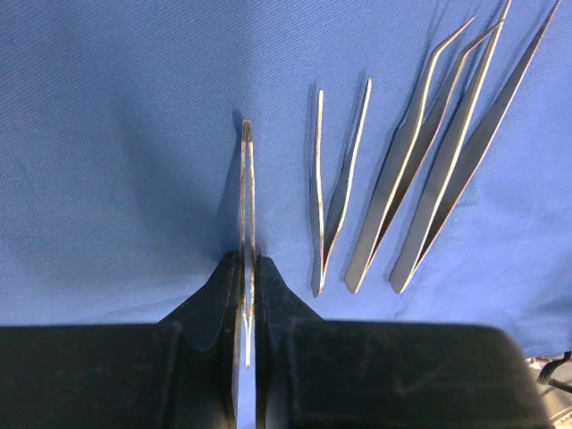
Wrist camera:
> Which is the far one, pixel <355, 202> or pixel <348, 98>?
pixel <355, 202>
> Which is the far one, pixel <231, 202> or pixel <419, 256>?
pixel <419, 256>
> I'd like the distance from the camera to pixel <315, 113>.
112 millimetres
> camera to pixel <379, 68> distance pls
112 millimetres
> Distance of pixel <231, 202> relative to pixel <419, 256>?
96 millimetres
